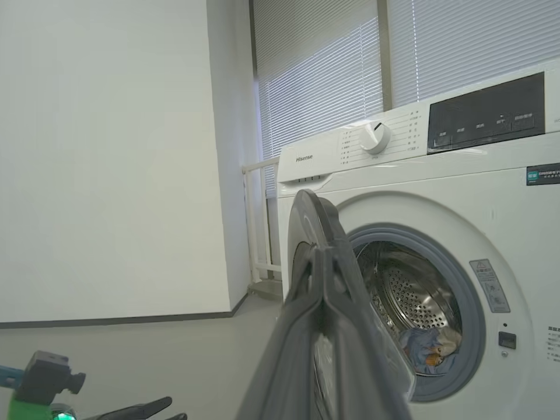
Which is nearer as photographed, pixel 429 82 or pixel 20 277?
pixel 429 82

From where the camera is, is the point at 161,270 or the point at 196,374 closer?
the point at 196,374

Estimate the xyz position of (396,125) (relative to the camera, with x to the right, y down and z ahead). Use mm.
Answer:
(193, -141, 457)

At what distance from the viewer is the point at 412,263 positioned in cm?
49.3

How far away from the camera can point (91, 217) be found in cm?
164.1

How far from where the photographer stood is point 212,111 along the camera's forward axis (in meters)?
1.551

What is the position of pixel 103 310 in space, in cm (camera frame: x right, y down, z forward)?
(-95.9, 54.6, 165.6)

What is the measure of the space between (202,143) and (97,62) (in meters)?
0.654

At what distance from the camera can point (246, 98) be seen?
6.136ft

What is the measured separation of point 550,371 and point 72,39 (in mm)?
2123

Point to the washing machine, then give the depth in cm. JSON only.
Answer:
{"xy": [466, 203], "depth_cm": 37.5}

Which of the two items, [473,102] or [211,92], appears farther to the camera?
[211,92]

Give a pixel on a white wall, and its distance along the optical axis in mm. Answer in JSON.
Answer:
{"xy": [86, 157], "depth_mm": 1593}

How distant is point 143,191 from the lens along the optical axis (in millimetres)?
1628

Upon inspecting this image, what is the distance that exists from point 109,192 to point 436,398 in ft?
5.611

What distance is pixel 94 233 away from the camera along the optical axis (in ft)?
5.405

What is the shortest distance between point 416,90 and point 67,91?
5.568ft

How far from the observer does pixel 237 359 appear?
1230 mm

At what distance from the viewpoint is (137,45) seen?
151.9 cm
